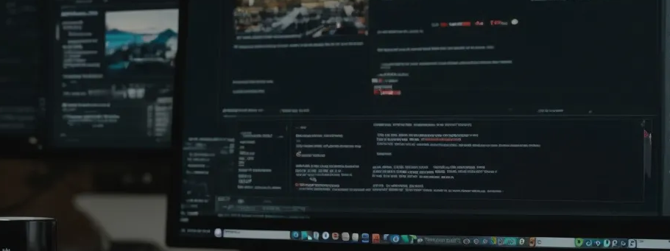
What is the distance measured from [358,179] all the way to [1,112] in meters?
0.68

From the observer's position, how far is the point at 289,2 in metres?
1.05

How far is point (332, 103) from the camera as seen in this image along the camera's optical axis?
1.03 m

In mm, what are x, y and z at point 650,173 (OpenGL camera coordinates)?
(242, -37, -959)

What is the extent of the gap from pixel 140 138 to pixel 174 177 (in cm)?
38

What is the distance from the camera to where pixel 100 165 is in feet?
6.43

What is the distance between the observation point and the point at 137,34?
146cm

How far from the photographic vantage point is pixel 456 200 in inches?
39.4

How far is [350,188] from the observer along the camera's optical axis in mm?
1027

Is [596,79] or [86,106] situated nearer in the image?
[596,79]

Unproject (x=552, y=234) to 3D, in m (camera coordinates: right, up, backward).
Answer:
(0.17, -0.09, -0.98)

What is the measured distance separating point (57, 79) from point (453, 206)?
67 centimetres

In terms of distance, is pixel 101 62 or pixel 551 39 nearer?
pixel 551 39

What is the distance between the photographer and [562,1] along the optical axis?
982 millimetres

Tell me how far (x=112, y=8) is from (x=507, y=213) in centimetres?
67

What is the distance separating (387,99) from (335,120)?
0.05 metres

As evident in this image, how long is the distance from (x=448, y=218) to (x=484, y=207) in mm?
31

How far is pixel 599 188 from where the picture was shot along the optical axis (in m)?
0.97

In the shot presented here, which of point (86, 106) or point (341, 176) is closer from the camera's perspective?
point (341, 176)

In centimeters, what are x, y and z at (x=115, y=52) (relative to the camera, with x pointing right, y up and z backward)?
(-27, 9, -146)

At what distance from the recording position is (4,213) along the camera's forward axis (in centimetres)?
197
